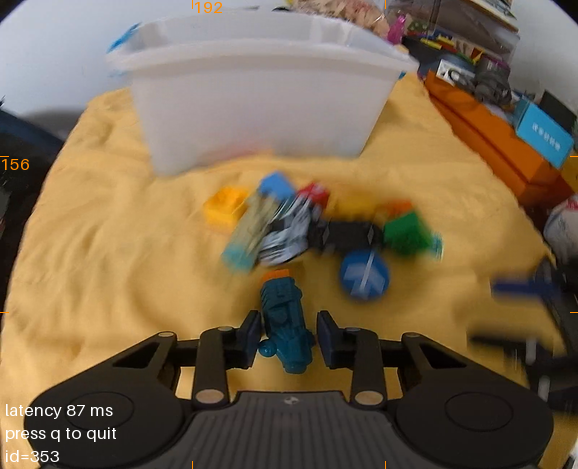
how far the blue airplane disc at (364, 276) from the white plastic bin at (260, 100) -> 162 millimeters.
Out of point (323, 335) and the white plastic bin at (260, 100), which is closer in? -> Point (323, 335).
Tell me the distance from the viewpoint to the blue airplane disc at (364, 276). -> 180 millimeters.
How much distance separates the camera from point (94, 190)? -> 210 millimeters.
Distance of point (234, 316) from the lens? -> 163 millimeters.
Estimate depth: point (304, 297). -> 179 millimeters.
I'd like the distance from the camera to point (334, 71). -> 182 millimeters.
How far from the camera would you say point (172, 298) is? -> 162 millimeters.
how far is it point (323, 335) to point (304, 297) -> 62 millimeters.
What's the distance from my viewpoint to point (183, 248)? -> 186 millimeters.
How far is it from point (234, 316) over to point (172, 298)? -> 44 millimeters.
